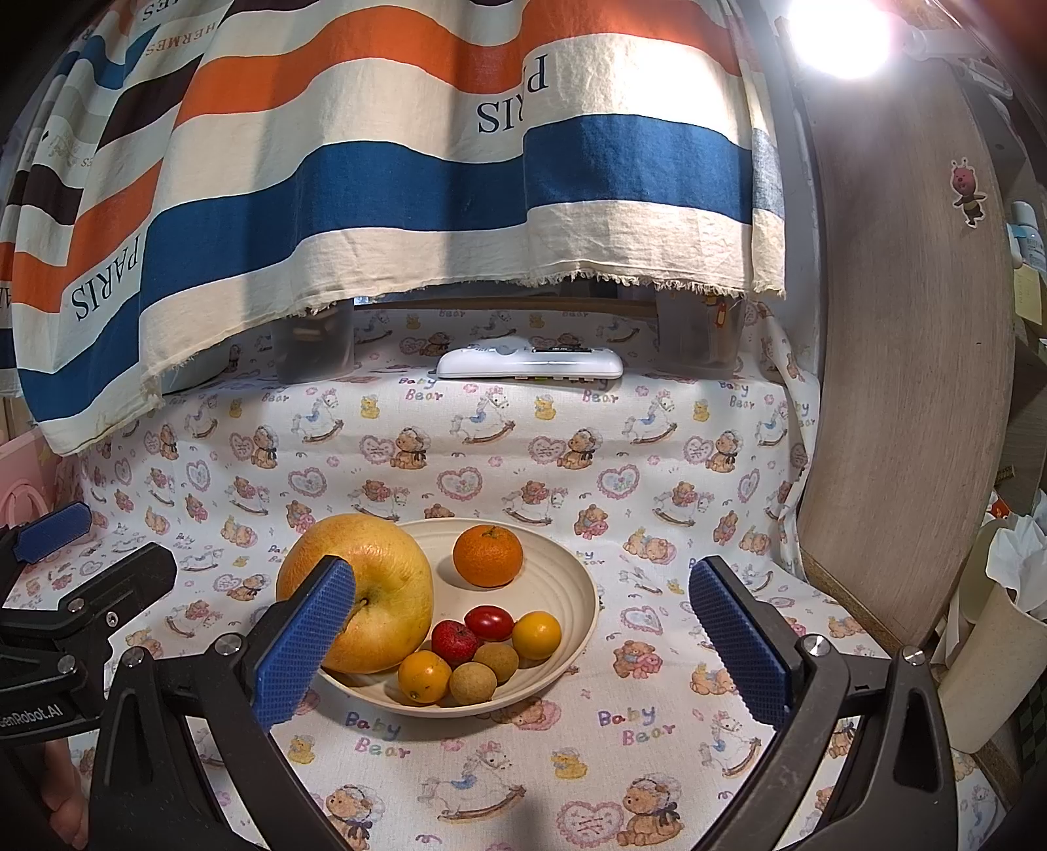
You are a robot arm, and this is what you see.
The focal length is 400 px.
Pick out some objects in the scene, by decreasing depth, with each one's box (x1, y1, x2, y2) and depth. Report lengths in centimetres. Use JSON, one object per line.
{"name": "clear plastic container", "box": [656, 289, 745, 377], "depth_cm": 31.6}
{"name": "clear plastic container", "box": [271, 299, 354, 384], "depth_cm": 30.8}
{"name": "white remote control", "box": [436, 336, 623, 381], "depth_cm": 29.2}
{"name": "beige plate", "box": [321, 518, 599, 718], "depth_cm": 27.7}
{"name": "small red fruit", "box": [465, 605, 514, 642], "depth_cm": 21.3}
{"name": "small red fruit", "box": [431, 620, 480, 668], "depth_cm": 19.3}
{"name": "large yellow apple", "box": [276, 514, 433, 674], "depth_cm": 17.6}

